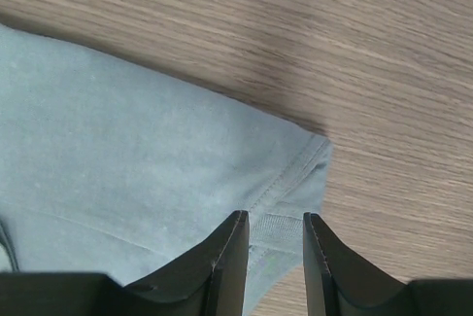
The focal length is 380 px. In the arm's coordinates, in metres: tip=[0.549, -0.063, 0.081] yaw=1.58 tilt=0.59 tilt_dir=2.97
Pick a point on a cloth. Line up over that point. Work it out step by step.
Cloth: pixel (110, 163)
Spot straight below the gripper: (263, 176)
Offset right in the picture ≈ -0.078 m
Offset up in the picture ≈ 0.009 m
Picture right, in the arm's axes = (cos(yaw), sin(yaw)) = (cos(1.58), sin(1.58)) = (-0.009, 1.000)
Picture up, in the arm's axes = (-sin(yaw), cos(yaw)) = (-1.000, -0.009)
Move = offset right · picture right + offset up · picture up = -0.078 · (-0.009, 1.000) + 0.009 · (-1.000, -0.009) = (-0.008, -0.078) m
Goal = tip + move = (0.549, -0.063) + (-0.008, -0.078) = (0.541, -0.141) m
Length of the move = √((-0.008)² + (-0.078)²) = 0.078 m
Lined up before moving (within 0.02 m)? 0.078 ≥ 0.02, so no
